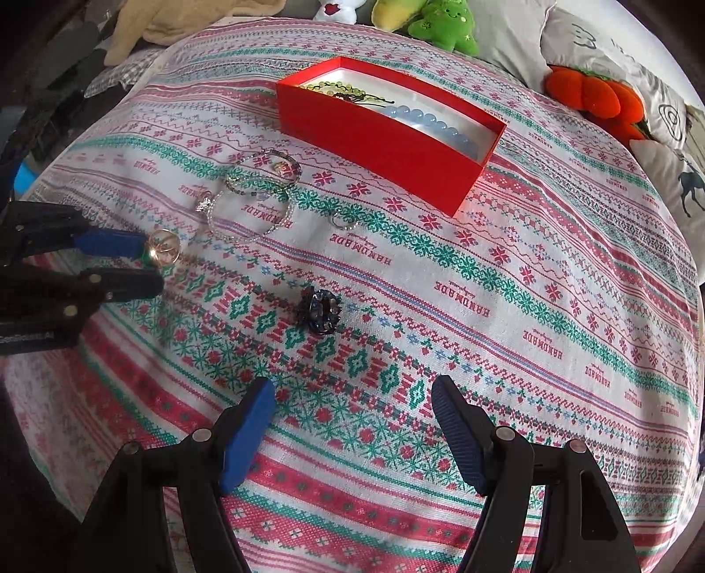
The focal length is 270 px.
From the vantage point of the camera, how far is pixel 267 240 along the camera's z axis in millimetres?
168

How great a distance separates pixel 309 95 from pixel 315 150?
0.05 meters

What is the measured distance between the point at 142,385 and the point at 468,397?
18.6 cm

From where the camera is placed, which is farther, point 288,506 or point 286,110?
point 286,110

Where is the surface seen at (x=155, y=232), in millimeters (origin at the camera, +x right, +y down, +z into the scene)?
(-148, -58, 157)

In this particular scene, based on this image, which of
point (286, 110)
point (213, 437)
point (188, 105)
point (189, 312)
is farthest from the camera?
point (188, 105)

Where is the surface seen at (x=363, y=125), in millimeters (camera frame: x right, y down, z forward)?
(7, -134, 165)

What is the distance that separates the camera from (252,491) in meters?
0.10

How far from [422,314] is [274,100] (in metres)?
0.28

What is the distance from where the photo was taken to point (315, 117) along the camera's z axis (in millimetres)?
178

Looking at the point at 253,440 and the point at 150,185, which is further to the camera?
the point at 150,185

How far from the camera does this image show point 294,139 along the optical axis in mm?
212

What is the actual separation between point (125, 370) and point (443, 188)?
241 millimetres

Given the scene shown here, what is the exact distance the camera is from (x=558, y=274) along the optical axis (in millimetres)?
179

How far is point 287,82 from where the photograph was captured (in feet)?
0.55

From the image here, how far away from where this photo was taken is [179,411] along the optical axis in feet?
0.37

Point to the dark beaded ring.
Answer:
(320, 312)

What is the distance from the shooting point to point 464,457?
0.07 meters
